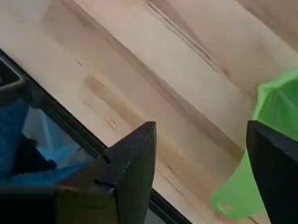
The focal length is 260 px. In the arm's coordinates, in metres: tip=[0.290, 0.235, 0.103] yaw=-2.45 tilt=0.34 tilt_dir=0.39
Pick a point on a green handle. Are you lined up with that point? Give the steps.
Green handle: pixel (233, 194)
Where the gripper would land: (237, 76)
Offset right in the picture ≈ 0.006 m
Offset up in the picture ≈ -0.079 m
Picture right, in the arm's axes = (cos(yaw), sin(yaw)) = (cos(-2.45), sin(-2.45)) = (-0.770, -0.638)
Picture up, in the arm's axes = (-sin(yaw), cos(yaw)) = (0.638, -0.770)
Move = offset right · picture right + offset up · picture up = 0.006 · (-0.770, -0.638) + (-0.079) · (0.638, -0.770) = (-0.055, 0.057) m
Goal = tip + move = (0.290, 0.235) + (-0.055, 0.057) = (0.235, 0.292) m
Length of the move = √((-0.055)² + 0.057²) = 0.079 m
Lined up (within 0.02 m)? 0.079 ≥ 0.02, so no
